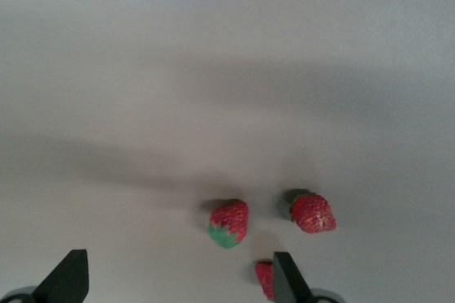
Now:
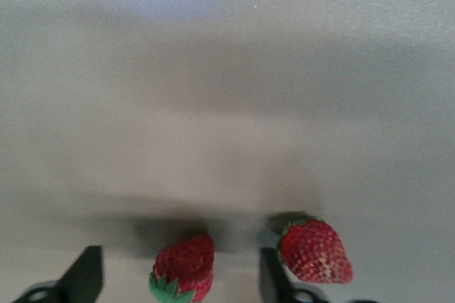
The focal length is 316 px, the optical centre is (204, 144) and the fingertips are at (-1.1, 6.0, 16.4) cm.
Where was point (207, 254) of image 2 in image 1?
[245, 213]
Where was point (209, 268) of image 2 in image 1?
[246, 221]
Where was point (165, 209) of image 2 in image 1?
[218, 183]
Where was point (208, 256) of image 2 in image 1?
[245, 214]
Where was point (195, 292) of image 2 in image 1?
[238, 234]
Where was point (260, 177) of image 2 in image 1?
[280, 164]
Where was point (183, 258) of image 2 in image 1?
[230, 214]
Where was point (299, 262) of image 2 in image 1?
[303, 218]
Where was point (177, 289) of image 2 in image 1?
[227, 231]
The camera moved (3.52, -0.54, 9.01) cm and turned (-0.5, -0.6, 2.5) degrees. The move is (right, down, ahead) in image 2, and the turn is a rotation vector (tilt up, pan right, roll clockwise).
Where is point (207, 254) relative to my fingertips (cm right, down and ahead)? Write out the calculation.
Match in image 1: (245, 213)
Lens distortion: small
Without the rotation = (245, 213) rotated by (0.5, 0.6, -2.5) degrees = (251, 208)
Parallax in y = 208 - 254 = -46 px
Pixels from centre = 208 - 144 = 64 px
Depth = (focal length · move down - pixels from centre · move ahead) / parallax = (316 · (-0.54) - 64 · 9.01) / (-46) = (-170.64 - 576.64) / (-46) = -747.28 / (-46) = 16.2 cm
Right of the camera = (x - centre x) · depth / focal length = (207 - 204) · 16.2 / 316 = 0.2 cm
Down from the camera = (y - centre y) · depth / focal length = (254 - 144) · 16.2 / 316 = 5.6 cm
Offset = (right, down, depth) - fingertips = (0.2, 5.6, 16.2) - (-1.1, 6.0, 16.4) = (1.3, -0.4, -0.2) cm
Is that point where the fingertips would close? yes
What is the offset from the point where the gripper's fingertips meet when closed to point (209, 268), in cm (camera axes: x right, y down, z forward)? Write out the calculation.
Match in image 1: (246, 221)
Lens distortion: small
Without the rotation = (246, 221) rotated by (0.5, 0.6, -2.5) degrees = (253, 216)
Parallax in y = 216 - 268 = -52 px
Pixels from centre = 216 - 144 = 72 px
Depth = (focal length · move down - pixels from centre · move ahead) / parallax = (316 · (-0.54) - 72 · 9.01) / (-52) = (-170.64 - 648.72) / (-52) = -819.36 / (-52) = 15.8 cm
Right of the camera = (x - centre x) · depth / focal length = (209 - 204) · 15.8 / 316 = 0.2 cm
Down from the camera = (y - centre y) · depth / focal length = (268 - 144) · 15.8 / 316 = 6.2 cm
Offset = (right, down, depth) - fingertips = (0.2, 6.2, 15.8) - (-1.1, 6.0, 16.4) = (1.3, 0.2, -0.6) cm
Is that point where the fingertips would close? yes
